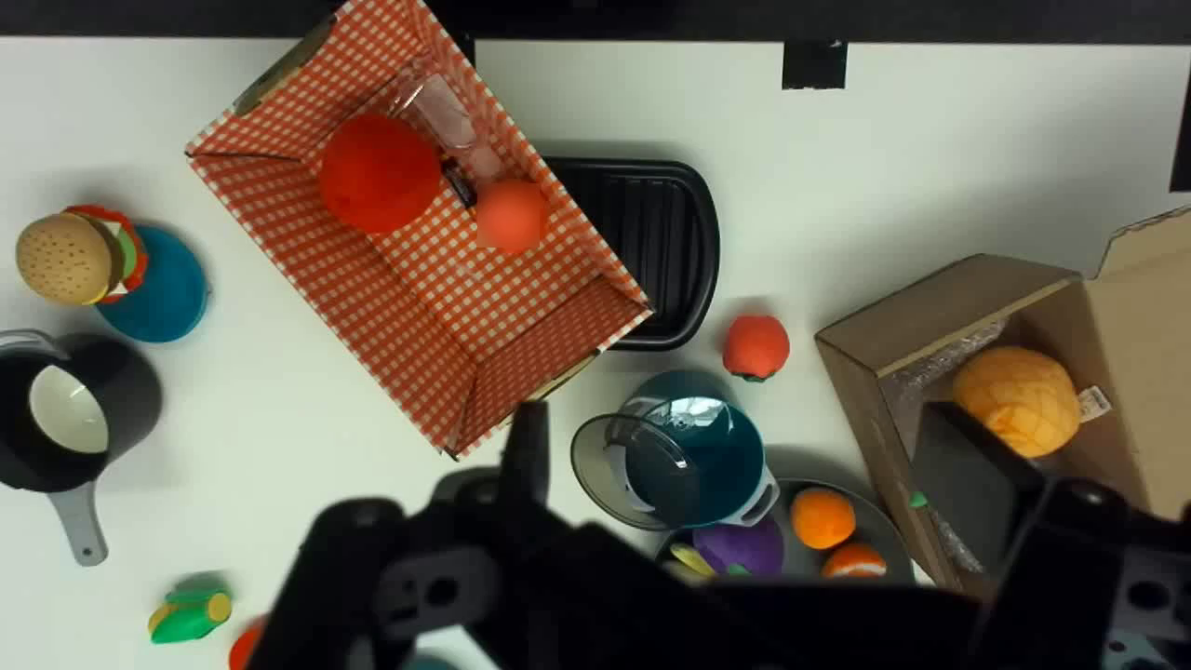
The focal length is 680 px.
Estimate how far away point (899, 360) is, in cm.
47.5
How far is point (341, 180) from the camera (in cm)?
44.8
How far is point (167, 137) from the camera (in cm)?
54.0
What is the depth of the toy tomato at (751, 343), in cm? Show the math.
Real span ≈ 5.5 cm
Edges: (721, 343), (790, 343)
Apparent span = 790 - 721 = 69 px
Depth = focal length · real span / apparent span = 680 · 5.5 / 69 = 54.2 cm
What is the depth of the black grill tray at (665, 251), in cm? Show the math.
Real span ≈ 15.7 cm
Edges: (622, 159), (686, 343)
Apparent span = √((686 - 622)² + (343 - 159)²) = 195 px
Depth = focal length · real span / apparent span = 680 · 15.7 / 195 = 54.7 cm
